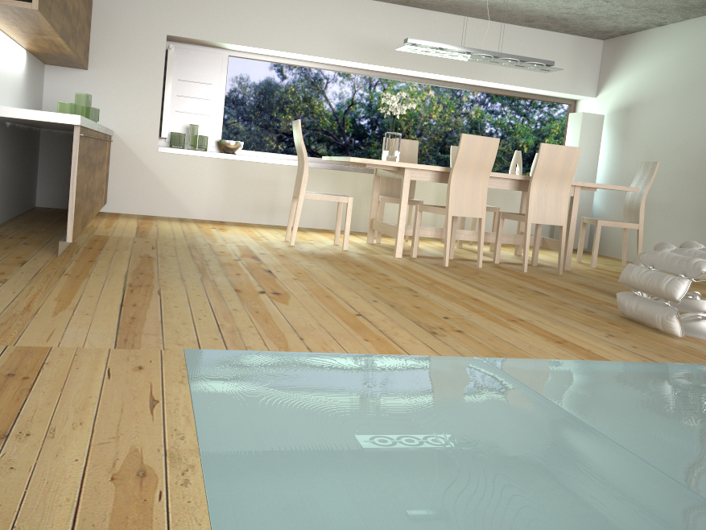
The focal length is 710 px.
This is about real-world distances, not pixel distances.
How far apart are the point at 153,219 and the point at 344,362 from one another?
474cm

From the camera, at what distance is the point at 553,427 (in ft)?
6.65

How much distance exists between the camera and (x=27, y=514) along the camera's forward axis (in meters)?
1.28

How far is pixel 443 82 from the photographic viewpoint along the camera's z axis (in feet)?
26.7

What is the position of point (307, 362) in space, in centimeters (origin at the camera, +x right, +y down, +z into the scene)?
(-15, 33, 243)

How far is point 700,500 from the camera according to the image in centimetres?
164

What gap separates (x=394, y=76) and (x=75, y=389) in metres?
6.64

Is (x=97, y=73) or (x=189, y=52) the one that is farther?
(x=189, y=52)

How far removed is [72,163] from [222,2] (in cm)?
363

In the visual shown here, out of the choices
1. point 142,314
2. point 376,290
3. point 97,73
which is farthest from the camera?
point 97,73

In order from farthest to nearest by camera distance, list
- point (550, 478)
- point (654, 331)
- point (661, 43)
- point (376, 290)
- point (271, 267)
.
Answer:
point (661, 43)
point (271, 267)
point (376, 290)
point (654, 331)
point (550, 478)

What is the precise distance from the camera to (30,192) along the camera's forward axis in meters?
6.44

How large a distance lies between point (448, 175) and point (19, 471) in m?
4.64

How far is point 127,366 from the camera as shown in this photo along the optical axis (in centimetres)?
218

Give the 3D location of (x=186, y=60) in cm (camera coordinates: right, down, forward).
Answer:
(-173, -213, 732)

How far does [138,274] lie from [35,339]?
1417mm

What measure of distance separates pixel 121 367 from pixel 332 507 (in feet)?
3.29

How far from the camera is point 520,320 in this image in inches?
141

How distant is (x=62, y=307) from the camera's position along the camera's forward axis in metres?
2.85

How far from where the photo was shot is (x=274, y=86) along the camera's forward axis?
7.67m

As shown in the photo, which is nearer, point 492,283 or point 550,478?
point 550,478

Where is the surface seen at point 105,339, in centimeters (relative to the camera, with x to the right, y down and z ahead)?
(-85, 25, 245)

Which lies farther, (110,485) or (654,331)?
(654,331)
